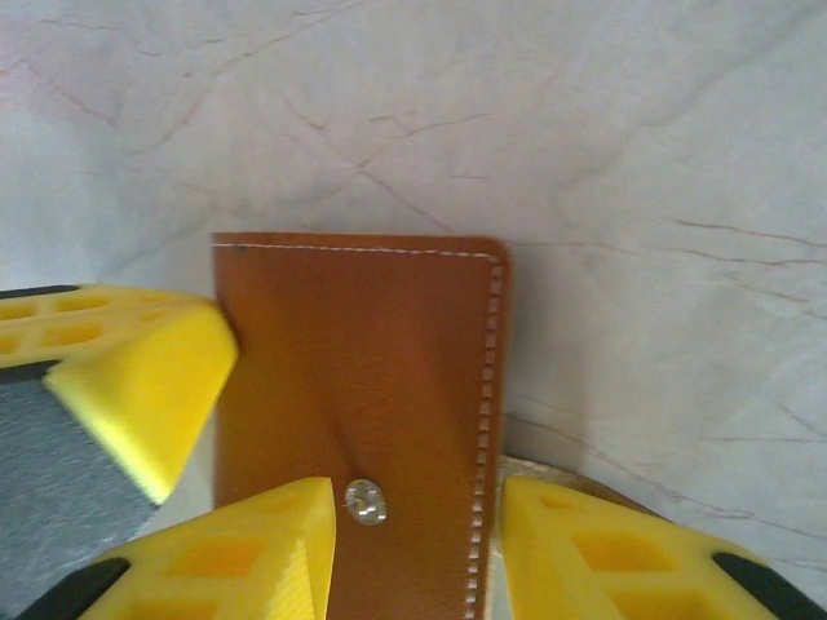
Prompt: If the photo were flipped upside down, which of the wallet at pixel 362,362 or the snap at pixel 366,501 would end up nearer the bottom edge?
1. the snap 2. the wallet
Response: 2

Prompt: If the robot collected items in top-down order as shown in the photo, which of the snap at pixel 366,501 or the wallet at pixel 362,362 would be collected earlier?
1. the snap 2. the wallet
Response: 2

